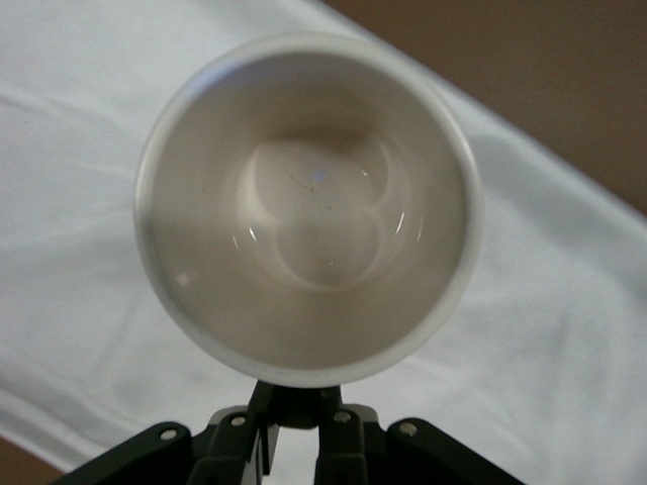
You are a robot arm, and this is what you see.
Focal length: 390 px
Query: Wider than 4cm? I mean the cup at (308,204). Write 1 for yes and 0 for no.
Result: 1
